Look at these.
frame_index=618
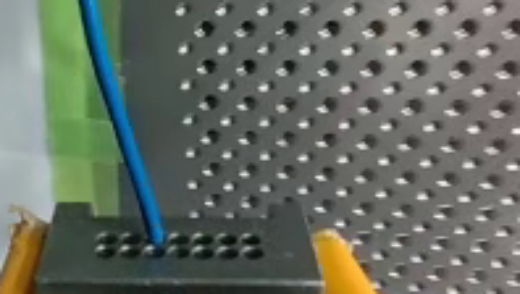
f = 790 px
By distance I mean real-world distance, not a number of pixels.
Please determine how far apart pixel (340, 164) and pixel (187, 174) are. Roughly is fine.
3 inches

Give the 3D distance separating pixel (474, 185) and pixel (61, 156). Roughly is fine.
9 inches

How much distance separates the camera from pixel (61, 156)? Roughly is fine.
17 inches

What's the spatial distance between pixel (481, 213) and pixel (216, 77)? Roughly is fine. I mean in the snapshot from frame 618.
6 inches

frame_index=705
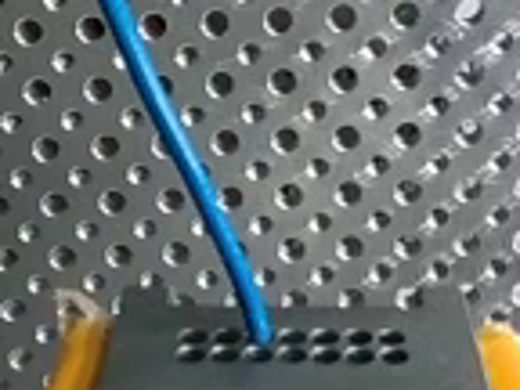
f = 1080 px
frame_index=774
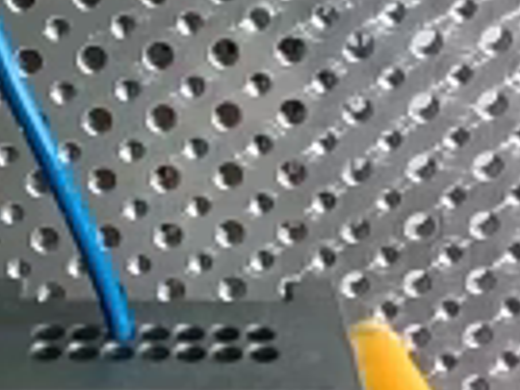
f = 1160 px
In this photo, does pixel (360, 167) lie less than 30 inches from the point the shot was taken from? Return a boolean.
true

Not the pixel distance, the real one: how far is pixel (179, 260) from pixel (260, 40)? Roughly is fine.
3 inches

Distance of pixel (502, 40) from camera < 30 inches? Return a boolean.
true

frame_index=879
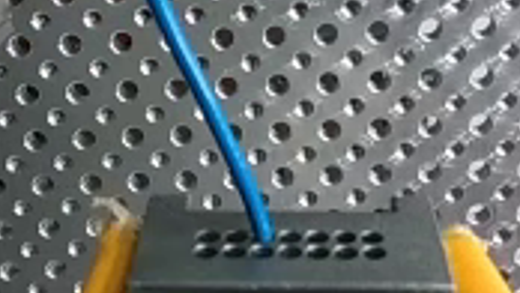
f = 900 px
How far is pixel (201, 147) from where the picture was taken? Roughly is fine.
14 inches

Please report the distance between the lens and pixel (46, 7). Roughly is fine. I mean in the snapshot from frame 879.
14 inches

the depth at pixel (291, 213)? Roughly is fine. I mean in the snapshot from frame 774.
15 inches

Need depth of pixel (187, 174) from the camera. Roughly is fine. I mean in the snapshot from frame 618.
17 inches

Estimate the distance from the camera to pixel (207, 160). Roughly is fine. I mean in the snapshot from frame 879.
15 inches

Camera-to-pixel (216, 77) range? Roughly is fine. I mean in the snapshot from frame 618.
16 inches

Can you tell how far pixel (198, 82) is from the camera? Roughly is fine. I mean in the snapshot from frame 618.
16 inches

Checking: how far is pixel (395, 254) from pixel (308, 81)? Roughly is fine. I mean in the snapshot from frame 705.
3 inches

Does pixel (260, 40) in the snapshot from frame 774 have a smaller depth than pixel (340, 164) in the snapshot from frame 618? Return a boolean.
true

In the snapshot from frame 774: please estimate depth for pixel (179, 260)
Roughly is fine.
15 inches

